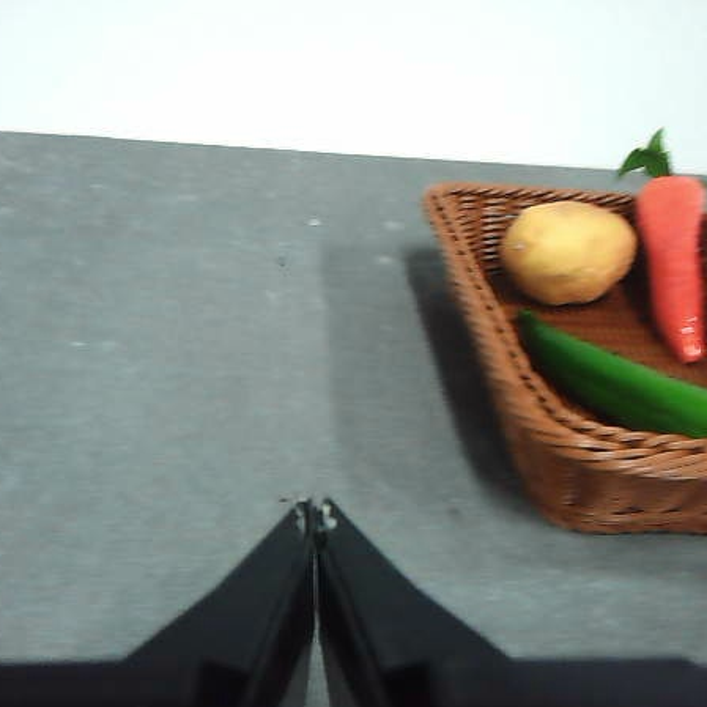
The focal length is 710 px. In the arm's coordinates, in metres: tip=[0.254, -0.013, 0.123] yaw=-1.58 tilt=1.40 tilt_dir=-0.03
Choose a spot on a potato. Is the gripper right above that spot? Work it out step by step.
Potato: pixel (570, 251)
Spot straight below the gripper: below the image
Error right in the image ≈ 0.150 m
Error up in the image ≈ 0.289 m
Image right, in the arm's axes = (cos(yaw), sin(yaw)) = (cos(-1.58), sin(-1.58)) = (-0.009, -1.000)
Image up, in the arm's axes = (-sin(yaw), cos(yaw)) = (1.000, -0.009)
Move = error right * image right + error up * image up = 0.150 * (-0.009, -1.000) + 0.289 * (1.000, -0.009) = (0.288, -0.153) m
Target = tip + move = (0.254, -0.013) + (0.288, -0.153) = (0.542, -0.166) m
Length of the move = sqrt(0.288^2 + (-0.153)^2) = 0.326 m
Lined up (within 0.02 m)? 0.326 >= 0.02, so no
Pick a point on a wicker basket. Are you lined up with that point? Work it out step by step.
Wicker basket: pixel (619, 474)
Spot straight below the gripper: below the image
Error right in the image ≈ 0.110 m
Error up in the image ≈ 0.095 m
Image right, in the arm's axes = (cos(yaw), sin(yaw)) = (cos(-1.58), sin(-1.58)) = (-0.009, -1.000)
Image up, in the arm's axes = (-sin(yaw), cos(yaw)) = (1.000, -0.009)
Move = error right * image right + error up * image up = 0.110 * (-0.009, -1.000) + 0.095 * (1.000, -0.009) = (0.094, -0.111) m
Target = tip + move = (0.254, -0.013) + (0.094, -0.111) = (0.348, -0.124) m
Length of the move = sqrt(0.094^2 + (-0.111)^2) = 0.145 m
Lined up (within 0.02 m)? 0.145 >= 0.02, so no
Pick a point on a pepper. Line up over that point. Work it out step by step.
Pepper: pixel (643, 389)
Spot straight below the gripper: below the image
Error right in the image ≈ 0.155 m
Error up in the image ≈ 0.176 m
Image right, in the arm's axes = (cos(yaw), sin(yaw)) = (cos(-1.58), sin(-1.58)) = (-0.009, -1.000)
Image up, in the arm's axes = (-sin(yaw), cos(yaw)) = (1.000, -0.009)
Move = error right * image right + error up * image up = 0.155 * (-0.009, -1.000) + 0.176 * (1.000, -0.009) = (0.175, -0.157) m
Target = tip + move = (0.254, -0.013) + (0.175, -0.157) = (0.429, -0.170) m
Length of the move = sqrt(0.175^2 + (-0.157)^2) = 0.235 m
Lined up before moving (within 0.02 m)? 0.235 >= 0.02, so no
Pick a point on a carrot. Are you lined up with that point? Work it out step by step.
Carrot: pixel (674, 260)
Spot straight below the gripper: below the image
Error right in the image ≈ 0.219 m
Error up in the image ≈ 0.303 m
Image right, in the arm's axes = (cos(yaw), sin(yaw)) = (cos(-1.58), sin(-1.58)) = (-0.009, -1.000)
Image up, in the arm's axes = (-sin(yaw), cos(yaw)) = (1.000, -0.009)
Move = error right * image right + error up * image up = 0.219 * (-0.009, -1.000) + 0.303 * (1.000, -0.009) = (0.301, -0.222) m
Target = tip + move = (0.254, -0.013) + (0.301, -0.222) = (0.555, -0.235) m
Length of the move = sqrt(0.301^2 + (-0.222)^2) = 0.374 m
Lined up (within 0.02 m)? 0.374 >= 0.02, so no
